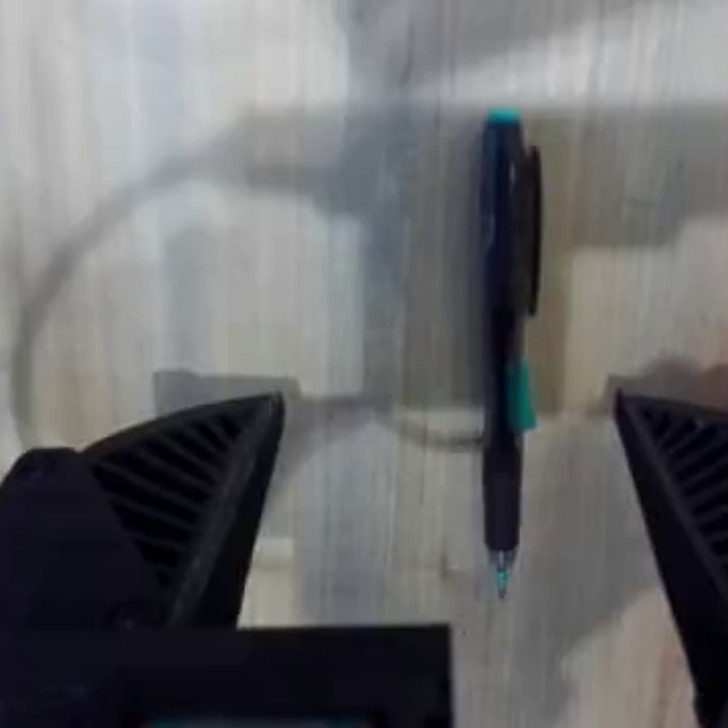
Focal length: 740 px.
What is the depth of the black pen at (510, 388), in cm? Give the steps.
Real size ≈ 14.0 cm
Endpoints: (510, 114), (510, 573)
Apparent size = 573 - 114 = 459 px
Depth = focal length · real size / apparent size = 740 · 14.0 / 459 = 22.6 cm
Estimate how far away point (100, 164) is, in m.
0.206
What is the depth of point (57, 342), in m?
0.221
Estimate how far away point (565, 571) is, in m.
0.239
